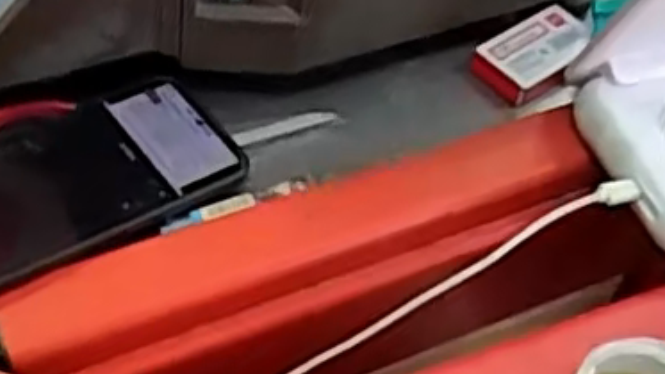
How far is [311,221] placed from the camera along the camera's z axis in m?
0.49

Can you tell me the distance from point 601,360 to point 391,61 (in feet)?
0.72

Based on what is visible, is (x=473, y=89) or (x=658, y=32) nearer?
(x=658, y=32)

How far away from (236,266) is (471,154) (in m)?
0.13

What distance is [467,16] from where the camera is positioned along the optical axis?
0.57 m

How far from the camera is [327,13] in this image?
513 millimetres

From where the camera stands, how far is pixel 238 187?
496 millimetres

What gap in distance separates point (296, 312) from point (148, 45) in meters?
0.15

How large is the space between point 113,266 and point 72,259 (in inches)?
0.71

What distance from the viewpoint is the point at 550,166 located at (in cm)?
52.4

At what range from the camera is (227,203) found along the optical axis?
19.24 inches

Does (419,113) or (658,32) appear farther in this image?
(419,113)

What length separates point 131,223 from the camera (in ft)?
1.55

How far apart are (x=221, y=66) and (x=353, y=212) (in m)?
0.10

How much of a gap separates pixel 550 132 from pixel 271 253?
15.3 centimetres

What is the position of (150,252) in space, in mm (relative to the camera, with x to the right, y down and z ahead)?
(-81, 29, 469)

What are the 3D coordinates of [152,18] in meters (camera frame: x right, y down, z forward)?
(-0.085, -0.079, 0.495)

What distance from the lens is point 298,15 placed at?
0.51m

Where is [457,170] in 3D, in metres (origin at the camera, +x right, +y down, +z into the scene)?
(0.058, -0.008, 0.509)

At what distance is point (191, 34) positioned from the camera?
0.51 metres
